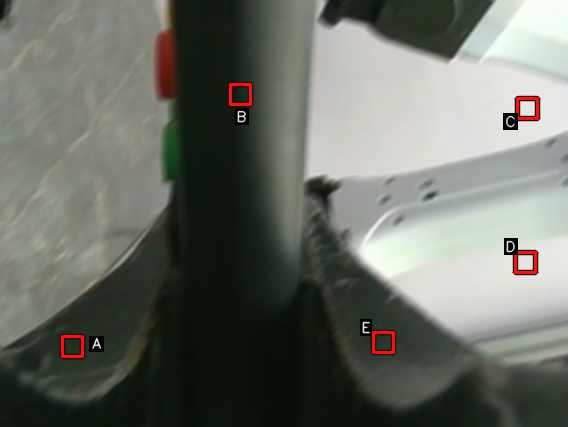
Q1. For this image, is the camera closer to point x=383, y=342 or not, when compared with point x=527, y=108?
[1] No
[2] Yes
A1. 2

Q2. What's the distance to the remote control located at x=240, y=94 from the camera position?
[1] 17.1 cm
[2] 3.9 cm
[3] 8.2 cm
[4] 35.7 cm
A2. 3

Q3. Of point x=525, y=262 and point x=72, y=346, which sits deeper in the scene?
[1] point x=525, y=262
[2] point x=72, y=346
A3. 1

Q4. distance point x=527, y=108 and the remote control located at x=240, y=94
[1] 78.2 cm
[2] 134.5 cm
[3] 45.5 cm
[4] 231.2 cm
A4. 1

